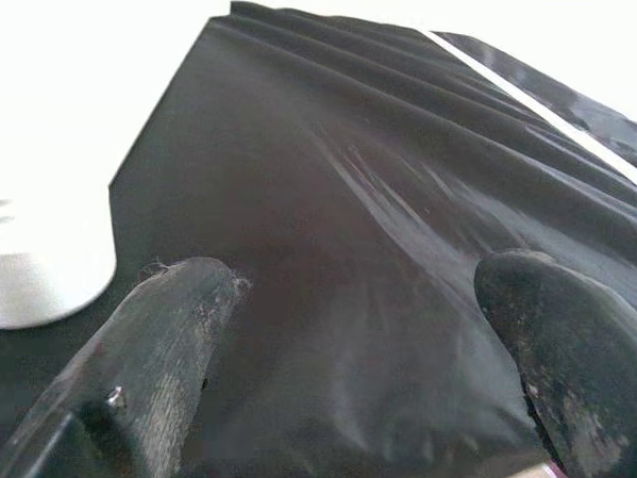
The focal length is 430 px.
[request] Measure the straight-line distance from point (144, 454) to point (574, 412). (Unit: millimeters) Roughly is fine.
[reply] 66 mm
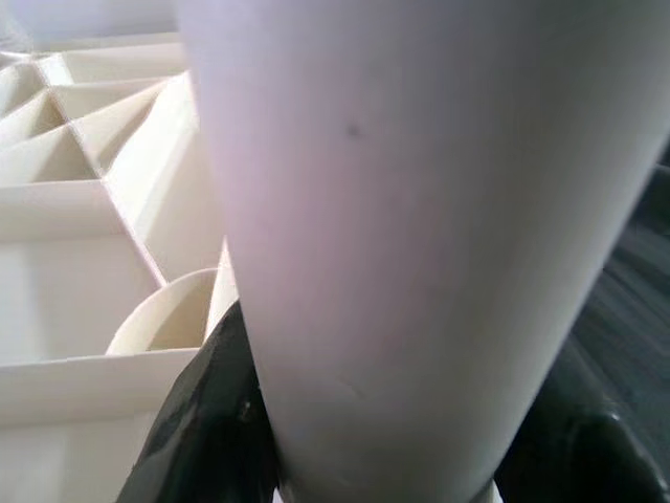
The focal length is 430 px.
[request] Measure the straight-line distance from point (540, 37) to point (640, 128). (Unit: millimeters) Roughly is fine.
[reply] 17 mm
